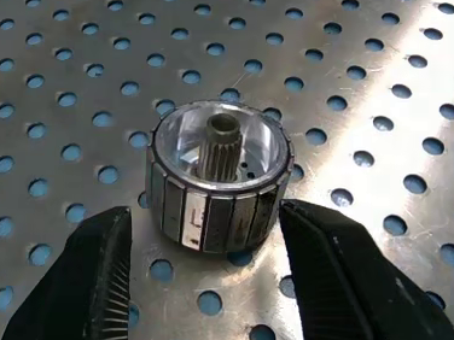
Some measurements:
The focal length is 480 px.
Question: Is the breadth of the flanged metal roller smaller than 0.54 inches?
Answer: Nope

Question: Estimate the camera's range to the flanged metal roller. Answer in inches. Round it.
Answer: Around 4 inches

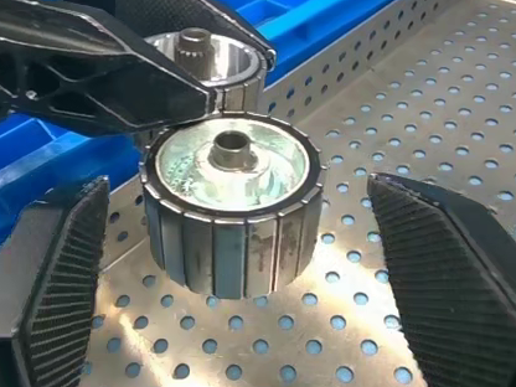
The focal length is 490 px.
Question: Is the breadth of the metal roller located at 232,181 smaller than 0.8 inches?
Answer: Nope

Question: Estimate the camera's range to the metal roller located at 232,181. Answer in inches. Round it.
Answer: Around 4 inches

